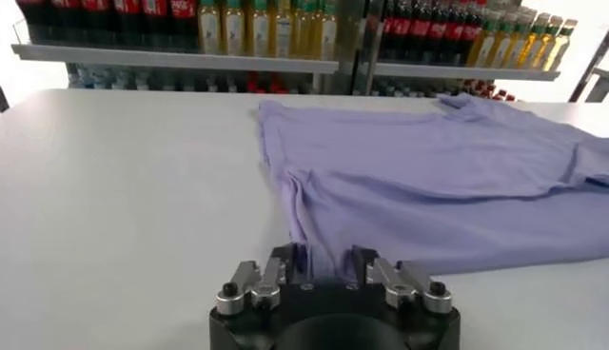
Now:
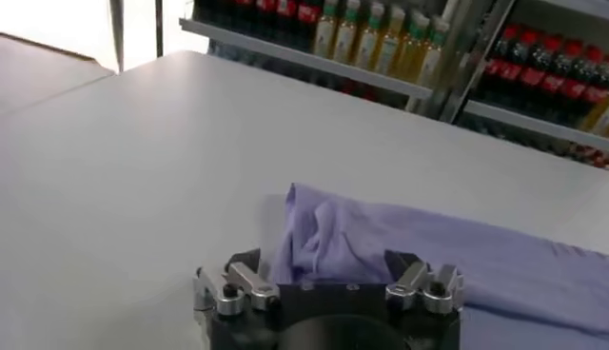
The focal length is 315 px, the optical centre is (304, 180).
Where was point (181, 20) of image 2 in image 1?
[15, 47]
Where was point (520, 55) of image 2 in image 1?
[406, 9]
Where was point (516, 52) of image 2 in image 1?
[402, 7]
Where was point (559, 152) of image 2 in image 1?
[453, 91]
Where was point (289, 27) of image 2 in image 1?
[165, 27]
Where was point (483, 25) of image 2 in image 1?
out of view
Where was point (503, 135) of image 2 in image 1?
[408, 89]
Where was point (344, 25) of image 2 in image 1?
[230, 13]
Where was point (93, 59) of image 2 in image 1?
out of view
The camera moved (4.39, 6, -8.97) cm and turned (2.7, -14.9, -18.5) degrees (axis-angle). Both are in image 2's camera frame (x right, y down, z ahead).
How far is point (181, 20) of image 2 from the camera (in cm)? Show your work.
Same point in image 1: (15, 47)
Lens distortion: small
Without the rotation = (15, 47) rotated by (-2.7, 14.9, 18.5) degrees = (184, 25)
Disparity in y = 25 - 20 = 5 px, too small to triangulate
Estimated depth: about 105.4 cm
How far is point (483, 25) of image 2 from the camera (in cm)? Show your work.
Same point in image 1: out of view, so can't triangulate
Estimated depth: about 85.4 cm
